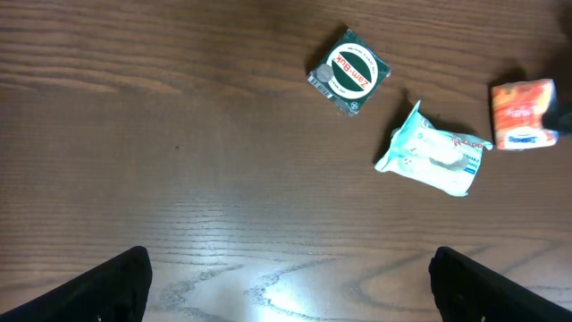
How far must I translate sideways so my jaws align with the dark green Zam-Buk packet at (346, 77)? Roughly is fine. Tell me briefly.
Around 6 centimeters right.

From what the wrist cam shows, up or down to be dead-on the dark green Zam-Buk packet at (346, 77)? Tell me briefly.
The answer is up.

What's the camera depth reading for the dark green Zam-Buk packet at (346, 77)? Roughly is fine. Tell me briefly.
Depth: 30 centimeters.

